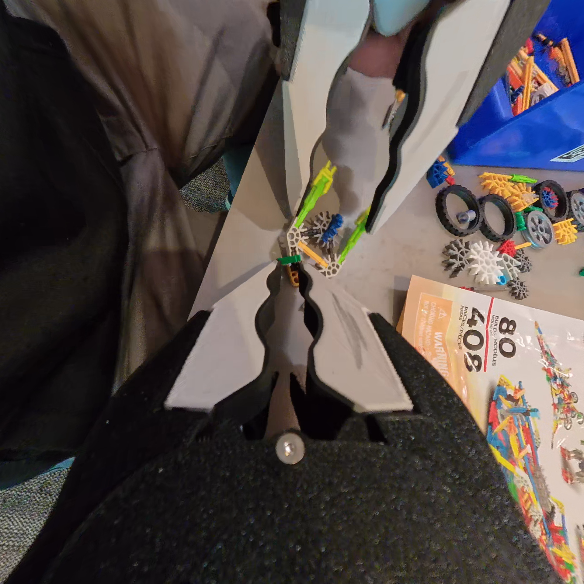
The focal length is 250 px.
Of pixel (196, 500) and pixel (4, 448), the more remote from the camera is pixel (4, 448).
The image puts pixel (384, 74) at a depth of 5.6 inches.
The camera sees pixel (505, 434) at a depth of 7.1 inches.
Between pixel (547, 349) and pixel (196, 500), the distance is 11.4 inches.
